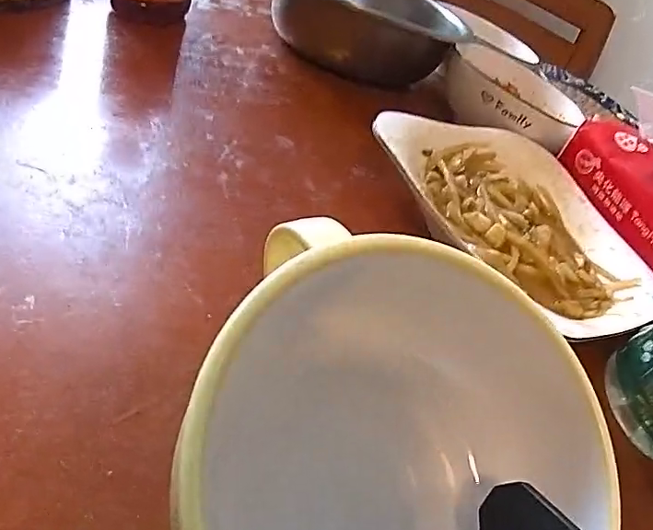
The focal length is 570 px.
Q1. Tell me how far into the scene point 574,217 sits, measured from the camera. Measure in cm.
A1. 35.2 cm

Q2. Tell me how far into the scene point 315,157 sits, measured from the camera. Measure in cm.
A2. 31.5 cm

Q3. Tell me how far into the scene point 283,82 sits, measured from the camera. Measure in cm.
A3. 37.6 cm

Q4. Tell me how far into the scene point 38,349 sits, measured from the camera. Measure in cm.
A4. 17.1 cm

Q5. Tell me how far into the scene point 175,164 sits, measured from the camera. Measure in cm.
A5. 26.9 cm

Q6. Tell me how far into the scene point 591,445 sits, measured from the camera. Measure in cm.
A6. 13.4 cm

